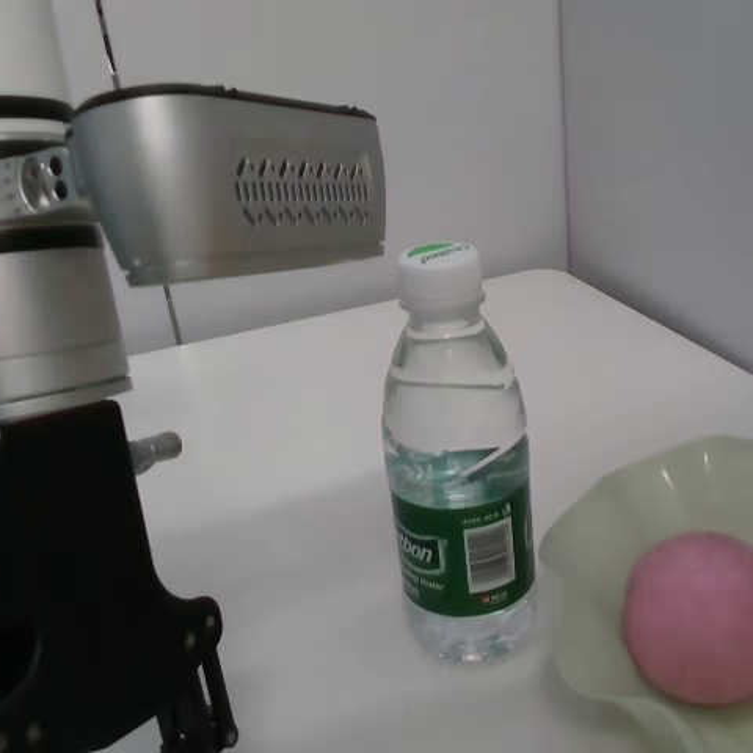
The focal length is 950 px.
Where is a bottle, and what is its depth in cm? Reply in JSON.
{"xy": [454, 411], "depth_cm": 37.2}
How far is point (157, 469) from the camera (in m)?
0.60
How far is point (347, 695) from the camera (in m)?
0.41
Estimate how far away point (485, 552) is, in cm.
39.1
